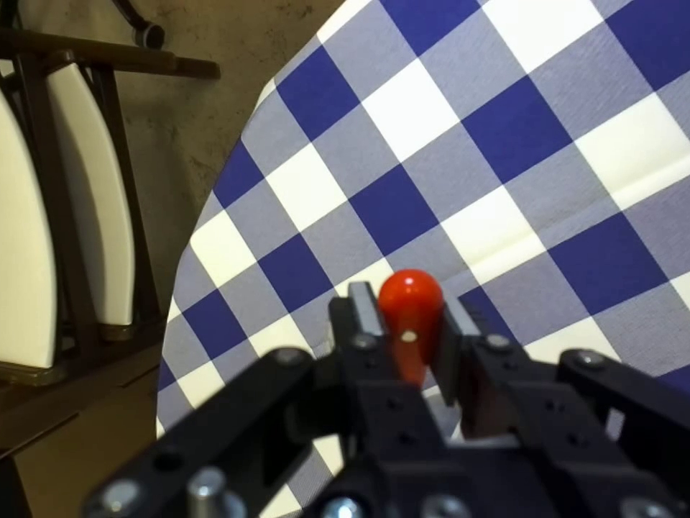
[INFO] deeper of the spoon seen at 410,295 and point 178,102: point 178,102
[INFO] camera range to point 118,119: 106.1 centimetres
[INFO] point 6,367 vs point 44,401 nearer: point 6,367
